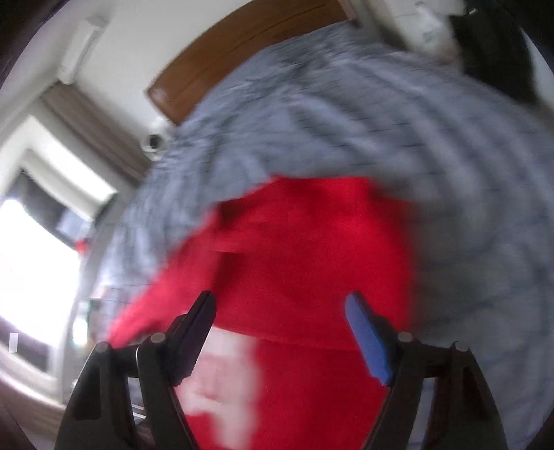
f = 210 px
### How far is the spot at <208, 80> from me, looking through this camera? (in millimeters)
Roughly 1311 millimeters from the viewpoint.

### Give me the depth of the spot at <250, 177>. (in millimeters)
Approximately 376 millimeters.

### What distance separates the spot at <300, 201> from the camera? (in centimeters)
25.5 centimeters.

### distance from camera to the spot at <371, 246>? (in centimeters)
It's 17.4 centimeters away.

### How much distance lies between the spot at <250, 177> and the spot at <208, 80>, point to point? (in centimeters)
I'd say 157.6 centimeters.

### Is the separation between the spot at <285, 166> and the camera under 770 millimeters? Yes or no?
yes

